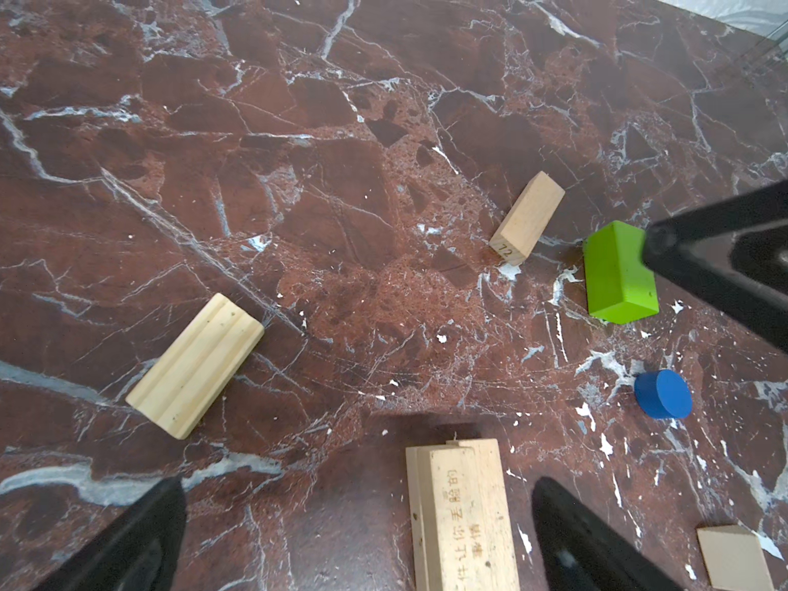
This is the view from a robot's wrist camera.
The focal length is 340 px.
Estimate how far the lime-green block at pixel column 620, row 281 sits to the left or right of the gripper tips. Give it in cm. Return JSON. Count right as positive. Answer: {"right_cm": 18.0}
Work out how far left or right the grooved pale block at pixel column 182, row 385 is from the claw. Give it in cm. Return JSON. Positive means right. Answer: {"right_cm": -8.1}
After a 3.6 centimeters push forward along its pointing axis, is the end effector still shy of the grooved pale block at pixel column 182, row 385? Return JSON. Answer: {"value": true}
